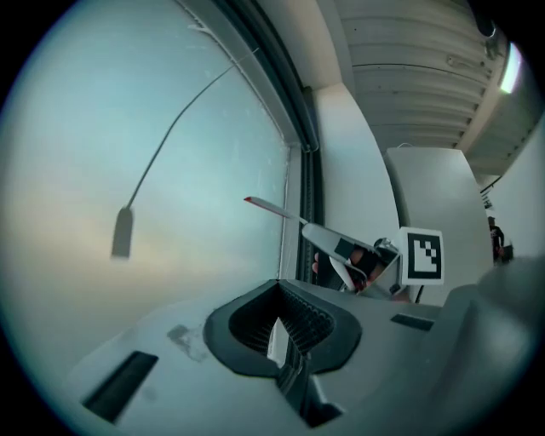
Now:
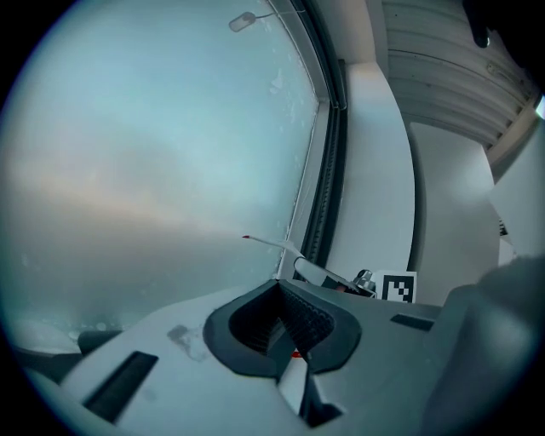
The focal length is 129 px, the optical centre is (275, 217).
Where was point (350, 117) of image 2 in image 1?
[323, 156]
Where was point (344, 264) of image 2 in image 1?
hidden
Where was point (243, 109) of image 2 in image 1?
[196, 231]
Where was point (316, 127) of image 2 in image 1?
[289, 180]
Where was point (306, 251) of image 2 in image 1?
hidden
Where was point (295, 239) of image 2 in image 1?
hidden
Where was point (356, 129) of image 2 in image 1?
[331, 170]
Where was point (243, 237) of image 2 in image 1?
hidden
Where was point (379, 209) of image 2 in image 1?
hidden
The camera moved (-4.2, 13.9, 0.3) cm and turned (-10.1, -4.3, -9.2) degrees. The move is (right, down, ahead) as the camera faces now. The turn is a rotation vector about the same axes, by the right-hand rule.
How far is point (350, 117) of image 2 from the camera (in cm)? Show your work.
Same point in image 1: (323, 156)
Lens distortion: too large to triangulate
Depth by eye ≈ 43.8 cm
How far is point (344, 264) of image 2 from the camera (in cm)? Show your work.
Same point in image 1: hidden, so can't triangulate
Depth by eye ≈ 34.8 cm
